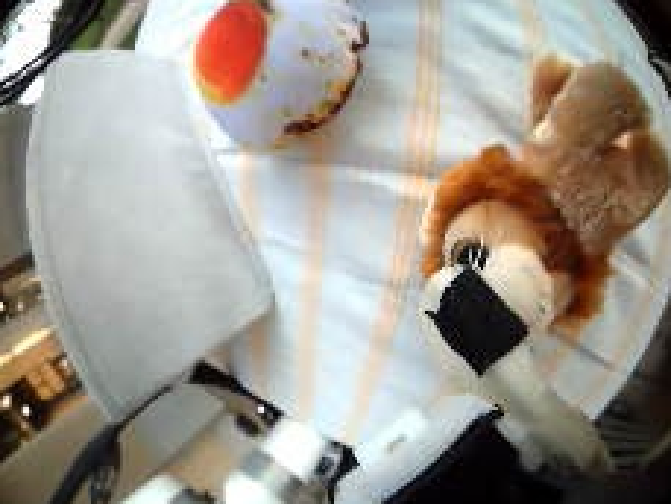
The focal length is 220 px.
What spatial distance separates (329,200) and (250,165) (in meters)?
0.077

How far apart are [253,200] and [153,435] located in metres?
3.864

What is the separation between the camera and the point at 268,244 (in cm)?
18.2

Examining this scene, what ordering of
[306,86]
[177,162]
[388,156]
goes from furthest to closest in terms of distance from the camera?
1. [177,162]
2. [388,156]
3. [306,86]

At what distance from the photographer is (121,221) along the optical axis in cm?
10.5

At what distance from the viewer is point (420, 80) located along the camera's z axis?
10.4cm

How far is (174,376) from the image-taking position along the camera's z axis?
0.106 m

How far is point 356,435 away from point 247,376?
0.169 meters

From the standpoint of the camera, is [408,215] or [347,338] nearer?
[408,215]

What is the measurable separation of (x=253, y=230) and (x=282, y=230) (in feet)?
0.109

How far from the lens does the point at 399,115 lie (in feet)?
0.377

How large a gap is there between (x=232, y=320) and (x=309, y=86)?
15.8 cm

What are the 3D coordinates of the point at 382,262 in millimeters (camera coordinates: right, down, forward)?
(30, 6, 143)

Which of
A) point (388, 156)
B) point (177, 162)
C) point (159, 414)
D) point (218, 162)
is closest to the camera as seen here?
point (388, 156)

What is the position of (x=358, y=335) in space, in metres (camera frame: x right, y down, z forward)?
(0.019, 0.065, 0.167)

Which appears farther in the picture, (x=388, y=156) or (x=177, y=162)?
(x=177, y=162)

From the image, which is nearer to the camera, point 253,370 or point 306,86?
point 306,86

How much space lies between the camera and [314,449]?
0.251 metres

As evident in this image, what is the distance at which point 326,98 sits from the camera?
3.68 inches

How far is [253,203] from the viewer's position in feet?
0.582

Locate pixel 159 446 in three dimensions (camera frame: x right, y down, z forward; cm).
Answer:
(-233.2, 257.9, 170.0)

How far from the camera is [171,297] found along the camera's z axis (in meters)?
0.121

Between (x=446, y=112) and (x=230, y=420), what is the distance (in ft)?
12.139
